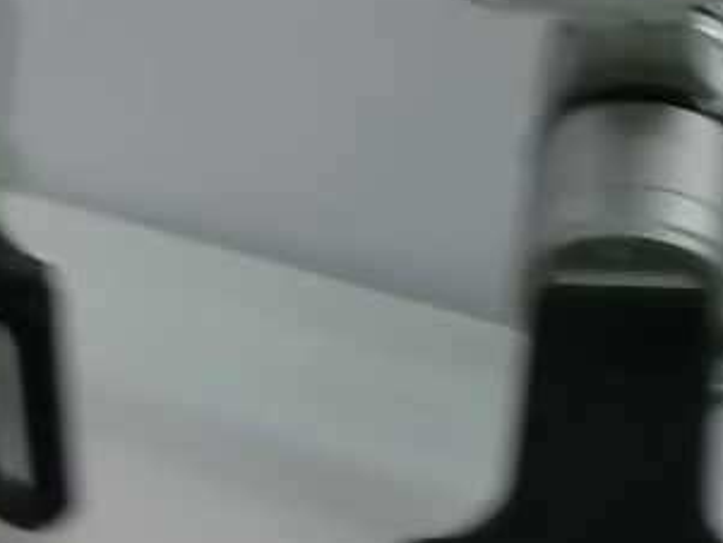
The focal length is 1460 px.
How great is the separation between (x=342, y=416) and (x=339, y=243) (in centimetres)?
22.3

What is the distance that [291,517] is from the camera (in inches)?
22.84

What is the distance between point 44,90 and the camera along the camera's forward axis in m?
0.884

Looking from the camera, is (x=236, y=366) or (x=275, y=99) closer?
(x=236, y=366)

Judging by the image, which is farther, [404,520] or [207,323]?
[207,323]

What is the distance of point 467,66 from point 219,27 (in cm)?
14.7

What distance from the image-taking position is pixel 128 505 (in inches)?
22.13

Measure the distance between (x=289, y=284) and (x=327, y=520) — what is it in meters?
0.272

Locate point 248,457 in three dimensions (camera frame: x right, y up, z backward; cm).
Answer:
(-4.8, -7.9, -62.2)

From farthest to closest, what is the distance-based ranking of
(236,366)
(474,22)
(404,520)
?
1. (474,22)
2. (236,366)
3. (404,520)

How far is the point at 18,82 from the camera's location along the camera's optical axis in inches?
34.87

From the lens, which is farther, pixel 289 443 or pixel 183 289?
pixel 183 289

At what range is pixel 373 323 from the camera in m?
0.809

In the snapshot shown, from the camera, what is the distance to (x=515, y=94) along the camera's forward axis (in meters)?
0.845

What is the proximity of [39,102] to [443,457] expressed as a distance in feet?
1.226

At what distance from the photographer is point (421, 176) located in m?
0.867

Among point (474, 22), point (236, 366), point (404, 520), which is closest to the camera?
point (404, 520)

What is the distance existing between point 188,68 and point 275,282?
14.1 centimetres

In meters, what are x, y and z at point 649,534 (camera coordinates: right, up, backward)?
(0.068, -0.062, -0.350)

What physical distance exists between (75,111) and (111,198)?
0.190ft

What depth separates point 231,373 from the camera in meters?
0.701

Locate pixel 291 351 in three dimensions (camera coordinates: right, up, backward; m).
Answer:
(-0.035, -0.041, -0.745)

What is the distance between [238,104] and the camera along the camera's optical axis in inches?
34.23
